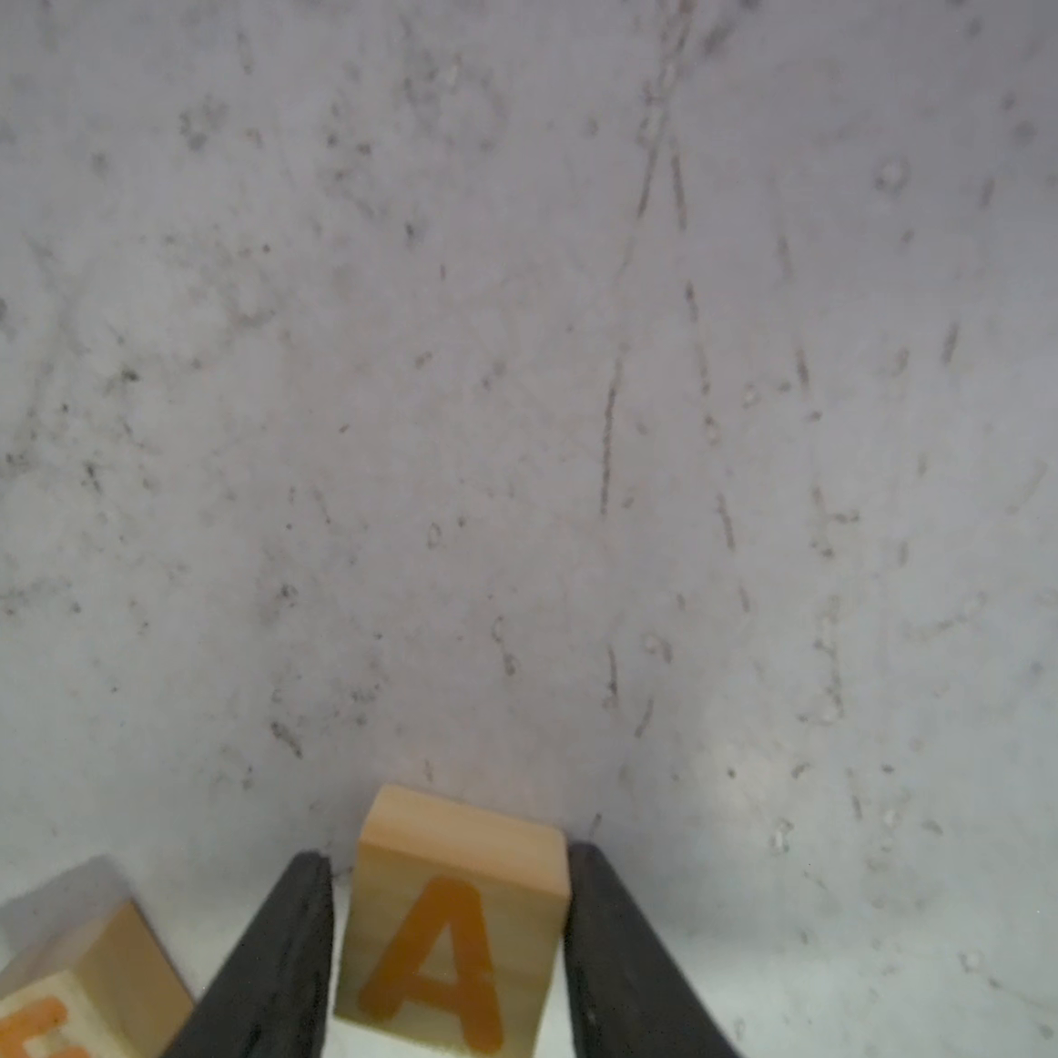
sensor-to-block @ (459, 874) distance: 8.5 centimeters
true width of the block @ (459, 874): 2.9 centimeters
